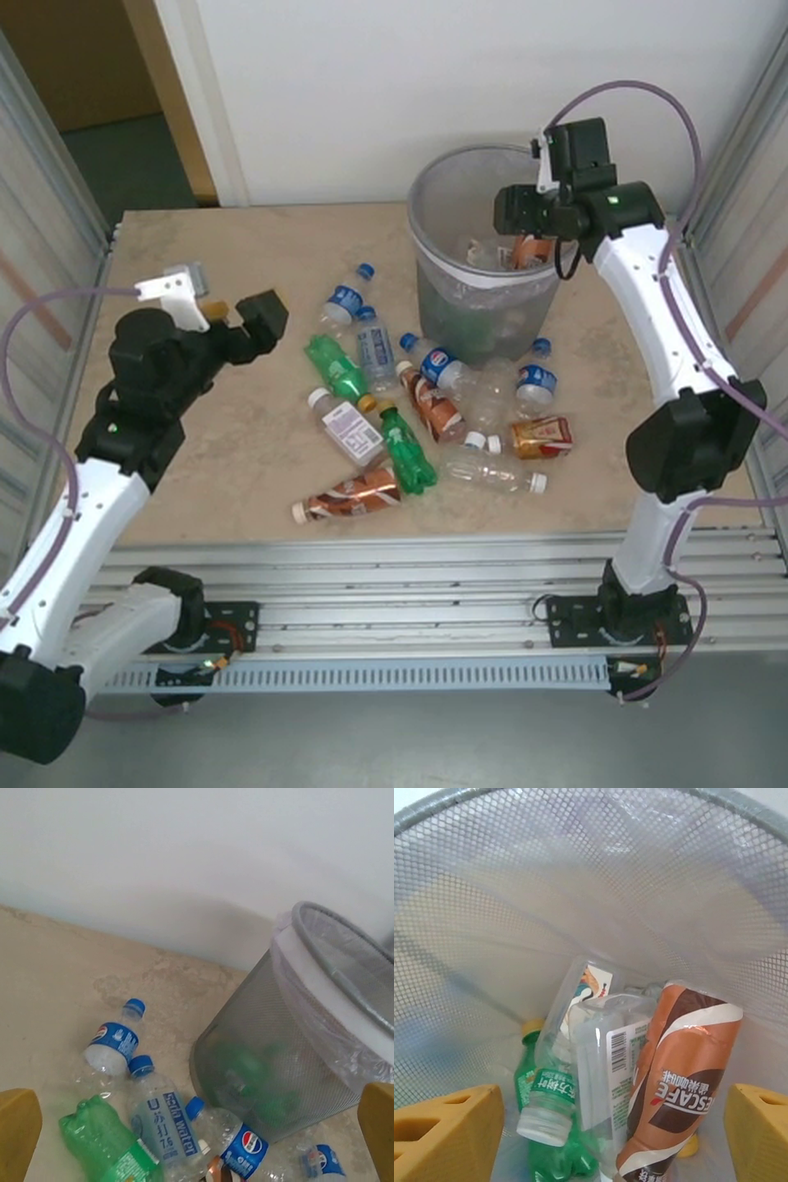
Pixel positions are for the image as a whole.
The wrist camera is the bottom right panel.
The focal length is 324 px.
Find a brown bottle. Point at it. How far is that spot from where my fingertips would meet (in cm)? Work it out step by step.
Where the fingertips would meet: pixel (614, 1099), depth ~ 9.4 cm
Brown bottle: pixel (683, 1084), depth ~ 20.0 cm
Ahead = object depth - fingertip depth = 20.0 - 9.4 = 10.6 cm
Right of the fingertips ~ 4.3 cm
Down from the fingertips ~ 2.9 cm
Distance = sqrt(ahead**2 + right**2 + down**2) = sqrt(10.6**2 + 4.3**2 + 2.9**2) = 11.8 cm
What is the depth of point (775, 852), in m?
0.134
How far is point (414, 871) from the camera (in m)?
0.176
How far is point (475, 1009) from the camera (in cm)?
27.6
